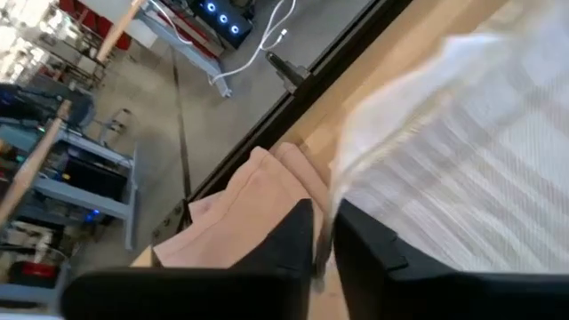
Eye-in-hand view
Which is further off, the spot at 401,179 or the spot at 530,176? Seen from the camera, of the spot at 401,179 and the spot at 530,176 the further one is the spot at 401,179.
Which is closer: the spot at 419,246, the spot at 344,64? Of the spot at 419,246 and the spot at 344,64, the camera is closer to the spot at 419,246.
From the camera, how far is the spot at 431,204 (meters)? The image puts the spot at 431,204 at a depth of 0.147 m.
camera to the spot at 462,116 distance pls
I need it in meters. Relative to the camera, the spot at 462,116 sits at a depth of 0.152 m.
